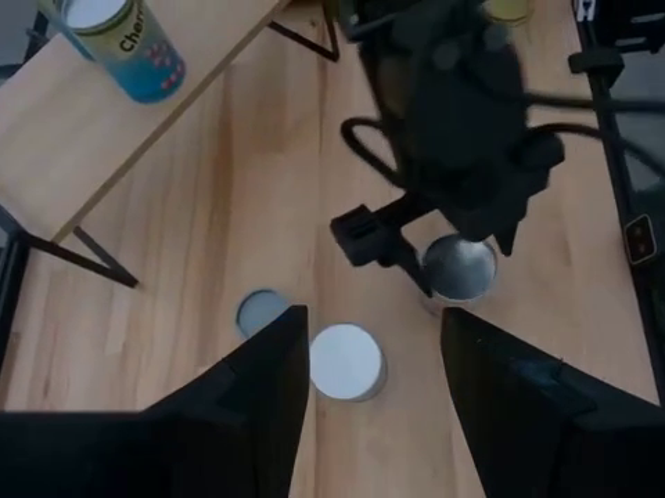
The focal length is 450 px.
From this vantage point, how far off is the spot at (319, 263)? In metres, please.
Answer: 0.522 metres
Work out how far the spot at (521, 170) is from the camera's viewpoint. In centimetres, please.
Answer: 26.3 centimetres
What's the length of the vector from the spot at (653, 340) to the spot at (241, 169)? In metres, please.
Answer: 0.500 metres
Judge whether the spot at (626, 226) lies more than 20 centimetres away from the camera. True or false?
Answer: true
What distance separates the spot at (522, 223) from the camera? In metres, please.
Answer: 0.499 metres
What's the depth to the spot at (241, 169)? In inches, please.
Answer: 22.9 inches
